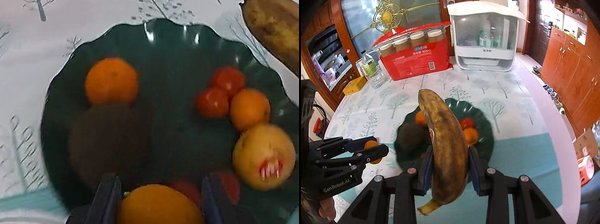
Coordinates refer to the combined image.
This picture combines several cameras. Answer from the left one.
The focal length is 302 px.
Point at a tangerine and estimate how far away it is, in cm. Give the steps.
Pixel: (111, 81)
Opposite edges: (84, 82), (138, 79)
Span in the image = √((138 − 84)² + (82 − 79)²) = 54 px
True span ≈ 4.5 cm
Distance = focal length × true span ÷ span in the image = 302 × 4.5 ÷ 54 = 25.2 cm
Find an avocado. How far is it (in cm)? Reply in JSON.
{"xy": [110, 142], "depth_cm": 19.8}
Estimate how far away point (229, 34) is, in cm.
35.5
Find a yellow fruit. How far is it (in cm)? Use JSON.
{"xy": [264, 156], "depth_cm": 21.9}
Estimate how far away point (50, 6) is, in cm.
32.4
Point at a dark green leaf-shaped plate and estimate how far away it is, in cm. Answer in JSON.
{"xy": [176, 50], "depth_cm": 30.3}
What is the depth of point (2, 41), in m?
0.287
